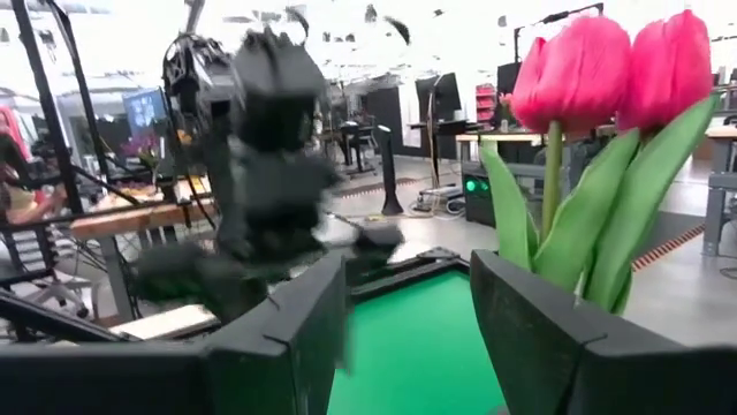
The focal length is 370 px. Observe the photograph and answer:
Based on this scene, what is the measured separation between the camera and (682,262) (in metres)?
2.283

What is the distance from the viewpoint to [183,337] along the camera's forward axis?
52.4 cm

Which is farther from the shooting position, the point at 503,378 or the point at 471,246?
the point at 471,246

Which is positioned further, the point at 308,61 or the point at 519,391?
the point at 308,61

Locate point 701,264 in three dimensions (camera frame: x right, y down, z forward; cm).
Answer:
(200.4, 36.1, 222.5)

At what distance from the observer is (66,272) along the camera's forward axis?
1544 mm

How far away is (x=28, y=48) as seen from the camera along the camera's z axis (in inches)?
55.45

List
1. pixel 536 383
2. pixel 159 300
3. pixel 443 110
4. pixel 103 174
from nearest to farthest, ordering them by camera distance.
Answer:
1. pixel 536 383
2. pixel 159 300
3. pixel 103 174
4. pixel 443 110

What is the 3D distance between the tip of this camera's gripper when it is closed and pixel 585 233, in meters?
0.072

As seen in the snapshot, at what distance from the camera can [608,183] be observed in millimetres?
133

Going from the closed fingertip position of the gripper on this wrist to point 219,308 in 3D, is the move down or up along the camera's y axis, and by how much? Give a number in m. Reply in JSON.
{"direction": "down", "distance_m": 0.051}

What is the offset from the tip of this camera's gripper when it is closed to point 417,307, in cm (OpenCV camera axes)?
(6.7, 14.0, 46.9)

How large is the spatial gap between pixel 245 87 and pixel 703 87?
8.99 inches

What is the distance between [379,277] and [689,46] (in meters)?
0.579

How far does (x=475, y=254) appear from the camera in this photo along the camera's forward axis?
4.00 inches

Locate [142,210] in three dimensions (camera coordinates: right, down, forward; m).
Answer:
(-0.956, 0.026, 1.584)

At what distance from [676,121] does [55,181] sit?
2.073 metres

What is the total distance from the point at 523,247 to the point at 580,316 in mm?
75

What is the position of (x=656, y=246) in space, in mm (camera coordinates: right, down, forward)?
(1977, 285, 2533)

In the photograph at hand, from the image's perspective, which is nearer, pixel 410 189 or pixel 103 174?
pixel 103 174

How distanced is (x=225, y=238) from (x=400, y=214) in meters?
3.776

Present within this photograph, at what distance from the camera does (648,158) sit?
12.7cm

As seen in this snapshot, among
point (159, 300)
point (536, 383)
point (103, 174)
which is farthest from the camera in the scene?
point (103, 174)

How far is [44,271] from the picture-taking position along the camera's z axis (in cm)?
149.3

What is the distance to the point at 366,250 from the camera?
0.276 m

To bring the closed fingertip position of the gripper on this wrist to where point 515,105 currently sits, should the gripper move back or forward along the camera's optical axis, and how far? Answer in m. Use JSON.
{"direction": "forward", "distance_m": 0.043}

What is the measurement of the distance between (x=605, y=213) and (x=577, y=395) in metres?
0.094
